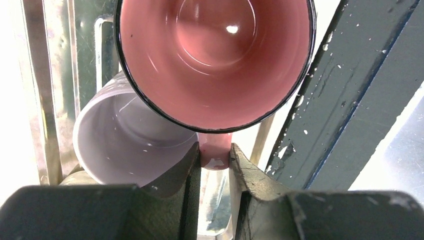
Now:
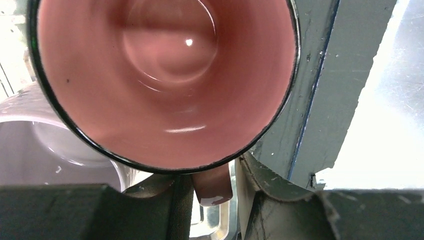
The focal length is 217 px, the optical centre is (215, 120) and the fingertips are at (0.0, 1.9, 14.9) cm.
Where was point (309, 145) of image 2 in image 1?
[324, 177]
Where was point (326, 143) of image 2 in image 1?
[340, 178]
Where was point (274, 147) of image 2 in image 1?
[294, 171]
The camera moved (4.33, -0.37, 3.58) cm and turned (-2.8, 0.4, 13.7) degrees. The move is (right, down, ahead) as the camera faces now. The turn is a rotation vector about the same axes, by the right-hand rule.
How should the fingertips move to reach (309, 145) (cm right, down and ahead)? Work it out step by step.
In image 1: (324, 177)
Lens distortion: small
Corrected for the turn = (324, 177) rotated by (2.8, -0.4, -13.7) degrees = (330, 139)
Parallax in x = 330 - 309 = 21 px
Pixels from centre = 330 - 215 = 115 px
Depth = (focal length · move right - pixels from centre · move ahead) / parallax = (217 · 4.33 - 115 · 3.58) / 21 = (939.61 - 411.7) / 21 = 527.91 / 21 = 25.1 cm
Right of the camera ≈ 11.0 cm
Down from the camera ≈ 3.0 cm
Offset = (right, down, depth) - fingertips = (11.0, 3.0, 25.1) - (0.0, 1.9, 14.9) = (11.0, 1.1, 10.2) cm
Would closing now pinch that exact spot? no
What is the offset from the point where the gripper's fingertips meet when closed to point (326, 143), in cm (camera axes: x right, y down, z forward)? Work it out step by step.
In image 1: (340, 178)
Lens distortion: small
Corrected for the turn = (340, 178) rotated by (2.8, -0.4, -13.7) degrees = (346, 136)
Parallax in x = 346 - 326 = 20 px
Pixels from centre = 346 - 215 = 131 px
Depth = (focal length · move right - pixels from centre · move ahead) / parallax = (217 · 4.33 - 131 · 3.58) / 20 = (939.61 - 468.98) / 20 = 470.63 / 20 = 23.5 cm
Right of the camera = (x - centre x) · depth / focal length = (326 - 215) · 23.5 / 217 = 12.0 cm
Down from the camera = (y - centre y) · depth / focal length = (143 - 120) · 23.5 / 217 = 2.5 cm
Offset = (right, down, depth) - fingertips = (12.0, 2.5, 23.5) - (0.0, 1.9, 14.9) = (12.0, 0.6, 8.6) cm
Would closing now pinch that exact spot? no
